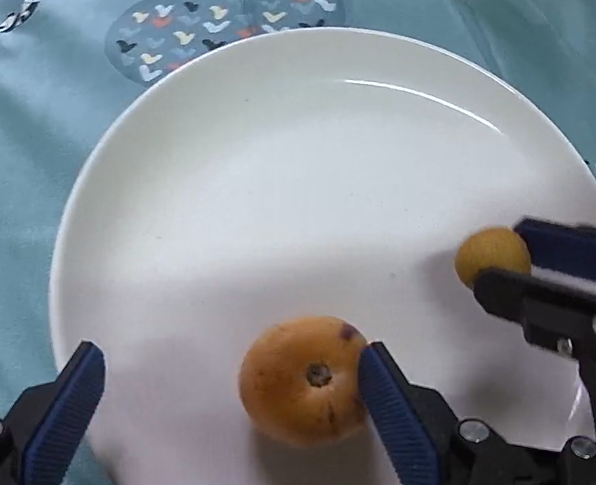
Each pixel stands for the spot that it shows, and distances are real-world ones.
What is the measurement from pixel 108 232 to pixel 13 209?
0.243ft

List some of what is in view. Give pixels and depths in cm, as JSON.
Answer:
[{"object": "large white plate", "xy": [298, 159], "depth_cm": 19.6}, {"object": "orange round fruit", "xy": [302, 379], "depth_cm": 11.9}]

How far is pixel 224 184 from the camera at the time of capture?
187mm

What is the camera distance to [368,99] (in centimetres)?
20.8

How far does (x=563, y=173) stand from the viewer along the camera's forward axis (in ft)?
0.61

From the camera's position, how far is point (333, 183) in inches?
7.53

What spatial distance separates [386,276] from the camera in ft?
0.57

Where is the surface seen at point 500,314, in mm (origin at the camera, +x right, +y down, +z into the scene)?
(66, 23, 122)

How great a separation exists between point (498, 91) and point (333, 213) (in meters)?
0.12

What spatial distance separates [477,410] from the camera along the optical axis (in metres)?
0.15

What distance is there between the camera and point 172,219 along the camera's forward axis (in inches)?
6.88

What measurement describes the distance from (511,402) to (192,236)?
15.8cm

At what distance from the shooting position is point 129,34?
9.45 inches

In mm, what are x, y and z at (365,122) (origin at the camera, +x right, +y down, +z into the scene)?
(36, -61, 206)

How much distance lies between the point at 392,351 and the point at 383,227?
55 mm

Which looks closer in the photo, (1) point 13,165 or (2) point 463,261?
(2) point 463,261

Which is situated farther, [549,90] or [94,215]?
[549,90]

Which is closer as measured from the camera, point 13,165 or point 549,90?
point 13,165
